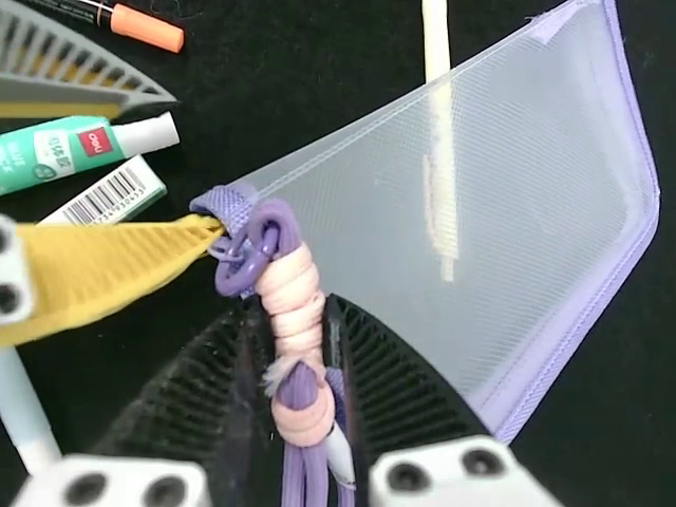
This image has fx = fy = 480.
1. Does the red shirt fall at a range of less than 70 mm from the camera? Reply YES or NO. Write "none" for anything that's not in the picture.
none
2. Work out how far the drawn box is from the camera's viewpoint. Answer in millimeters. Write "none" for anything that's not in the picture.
none
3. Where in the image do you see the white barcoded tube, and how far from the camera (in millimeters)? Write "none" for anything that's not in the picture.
(106,190), 172 mm
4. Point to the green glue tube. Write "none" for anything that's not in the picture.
(63,153)
